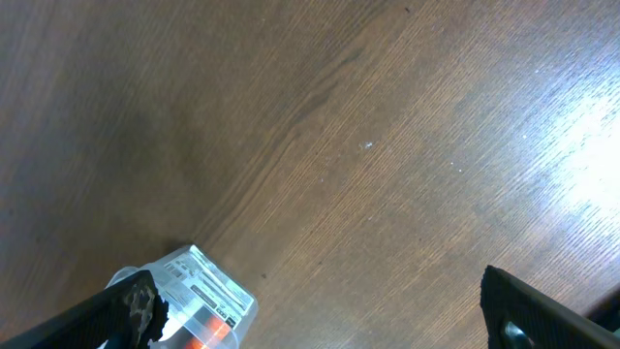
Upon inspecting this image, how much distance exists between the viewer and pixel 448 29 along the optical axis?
270 mm

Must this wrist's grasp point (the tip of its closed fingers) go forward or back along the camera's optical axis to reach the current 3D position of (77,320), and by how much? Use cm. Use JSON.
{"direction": "back", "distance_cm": 3.0}

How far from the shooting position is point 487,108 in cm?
27.4

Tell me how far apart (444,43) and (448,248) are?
189mm

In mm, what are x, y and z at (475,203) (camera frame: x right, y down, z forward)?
(155, 27, 288)

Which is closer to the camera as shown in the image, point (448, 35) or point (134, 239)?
point (448, 35)

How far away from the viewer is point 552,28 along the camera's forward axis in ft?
0.833

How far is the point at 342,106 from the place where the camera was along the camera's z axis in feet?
0.985

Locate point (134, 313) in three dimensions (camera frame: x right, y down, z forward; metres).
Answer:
(-0.043, 0.035, 0.078)

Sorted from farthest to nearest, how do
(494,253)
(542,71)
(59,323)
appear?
1. (494,253)
2. (542,71)
3. (59,323)

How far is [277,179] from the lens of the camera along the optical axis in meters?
0.326

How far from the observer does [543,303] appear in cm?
7.0

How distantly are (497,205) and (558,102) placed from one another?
99 millimetres

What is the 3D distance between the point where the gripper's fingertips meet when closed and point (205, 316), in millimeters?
227

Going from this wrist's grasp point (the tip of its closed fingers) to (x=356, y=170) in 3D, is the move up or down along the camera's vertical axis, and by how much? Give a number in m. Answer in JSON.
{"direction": "up", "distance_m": 0.038}

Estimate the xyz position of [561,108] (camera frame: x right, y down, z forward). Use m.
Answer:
(0.214, -0.055, 0.262)

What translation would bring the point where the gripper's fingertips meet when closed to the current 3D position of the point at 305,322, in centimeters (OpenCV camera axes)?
(-0.2, 13.0, 25.2)

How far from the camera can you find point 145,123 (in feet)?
1.148

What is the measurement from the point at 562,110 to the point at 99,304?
334mm

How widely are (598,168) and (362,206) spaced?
7.89 inches

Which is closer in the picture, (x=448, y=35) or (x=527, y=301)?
(x=527, y=301)

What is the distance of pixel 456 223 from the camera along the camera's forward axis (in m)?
0.295

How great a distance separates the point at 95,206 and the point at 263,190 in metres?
0.222

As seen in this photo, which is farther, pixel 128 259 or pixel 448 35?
pixel 128 259

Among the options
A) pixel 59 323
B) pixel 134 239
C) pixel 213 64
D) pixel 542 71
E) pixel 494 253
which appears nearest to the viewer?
pixel 59 323

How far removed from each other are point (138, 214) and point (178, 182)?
71 mm

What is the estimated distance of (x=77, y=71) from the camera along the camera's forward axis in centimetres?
35.9
